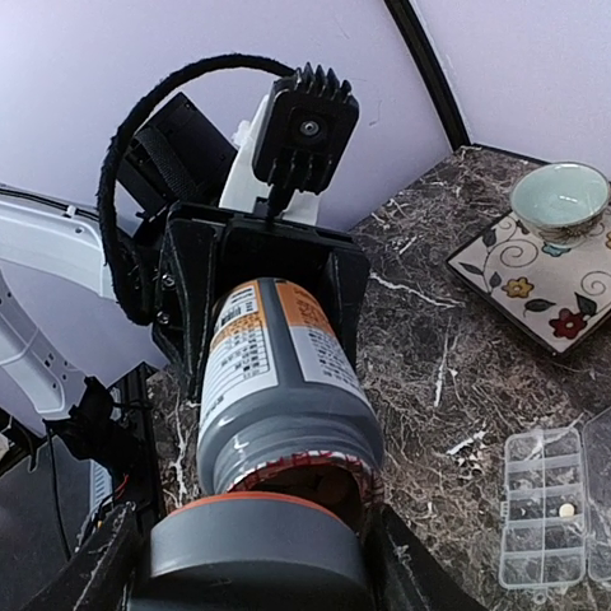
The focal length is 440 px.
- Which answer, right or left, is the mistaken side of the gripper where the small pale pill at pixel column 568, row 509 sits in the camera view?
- Left.
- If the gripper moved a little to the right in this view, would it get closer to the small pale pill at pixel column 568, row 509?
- Yes.
